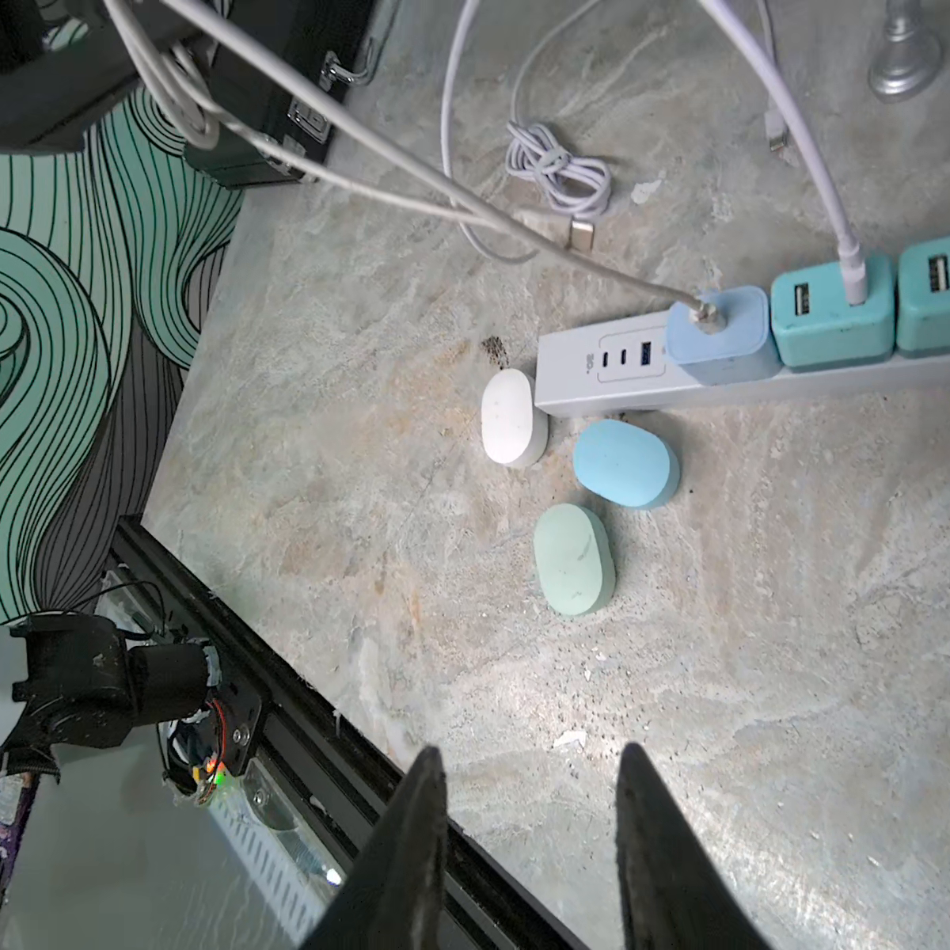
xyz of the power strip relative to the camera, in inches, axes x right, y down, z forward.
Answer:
(5.6, -1.4, 10.0)
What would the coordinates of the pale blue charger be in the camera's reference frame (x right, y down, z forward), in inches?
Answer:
(3.3, -1.9, 8.8)
